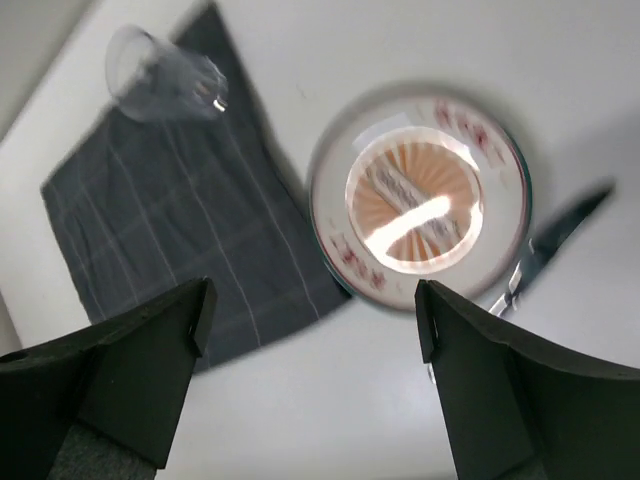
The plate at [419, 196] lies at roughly 34.3 cm from the camera.
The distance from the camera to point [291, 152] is 40.5 cm.
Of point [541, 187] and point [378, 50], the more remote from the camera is point [378, 50].
